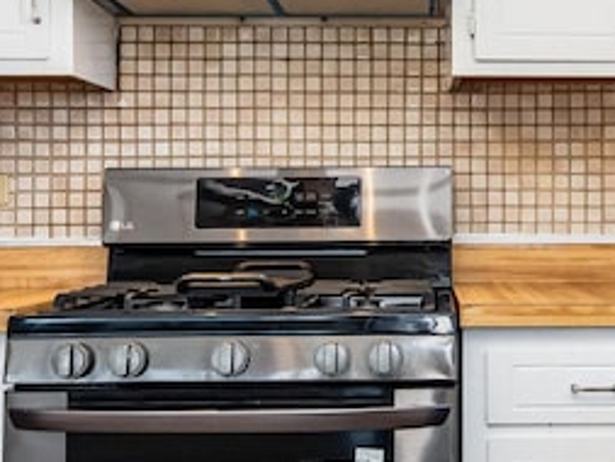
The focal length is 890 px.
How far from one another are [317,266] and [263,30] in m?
0.59

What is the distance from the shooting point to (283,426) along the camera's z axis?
5.04 feet

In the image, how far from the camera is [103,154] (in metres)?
2.26

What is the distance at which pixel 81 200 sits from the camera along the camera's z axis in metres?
2.26

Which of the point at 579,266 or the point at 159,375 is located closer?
the point at 159,375

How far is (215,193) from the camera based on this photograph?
217 cm

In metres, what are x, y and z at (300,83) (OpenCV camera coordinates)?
(-0.01, -0.36, 2.20)

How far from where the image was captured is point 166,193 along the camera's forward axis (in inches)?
86.4

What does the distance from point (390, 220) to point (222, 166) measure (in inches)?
16.8

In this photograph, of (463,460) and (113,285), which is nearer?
(463,460)

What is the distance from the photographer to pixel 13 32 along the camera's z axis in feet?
6.47

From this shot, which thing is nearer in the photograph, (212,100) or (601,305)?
(601,305)

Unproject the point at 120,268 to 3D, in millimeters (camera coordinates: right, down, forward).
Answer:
(-430, 86, 2219)

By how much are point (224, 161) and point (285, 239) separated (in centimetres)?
25

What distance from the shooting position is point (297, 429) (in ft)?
5.04

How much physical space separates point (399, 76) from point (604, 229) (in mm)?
625

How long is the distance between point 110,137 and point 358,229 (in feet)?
2.12

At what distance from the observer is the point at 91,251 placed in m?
2.25

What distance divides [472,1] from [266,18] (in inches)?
22.5

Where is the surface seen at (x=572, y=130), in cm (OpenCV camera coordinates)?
(65, -25, 210)

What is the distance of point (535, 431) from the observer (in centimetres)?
160
